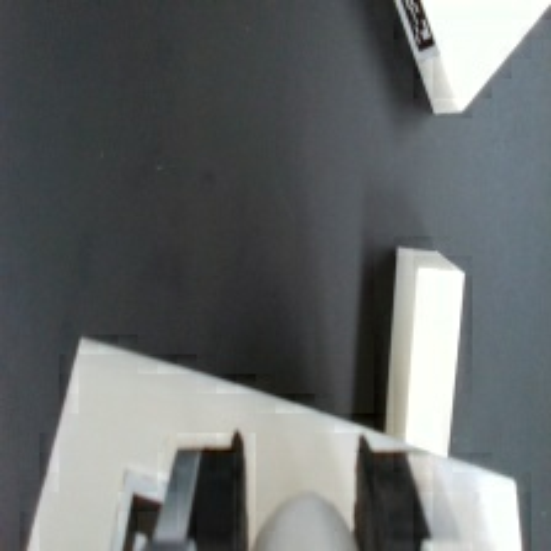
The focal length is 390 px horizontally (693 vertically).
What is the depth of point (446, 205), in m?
0.197
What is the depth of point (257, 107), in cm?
19.1
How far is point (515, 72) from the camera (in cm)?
19.0
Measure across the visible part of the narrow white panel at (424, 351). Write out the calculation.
Real span ≈ 3.3 cm
Edge pixels: (390, 348), (456, 354)
Span in pixels = sqrt((456 - 390)^2 + (354 - 348)^2) = 66 px
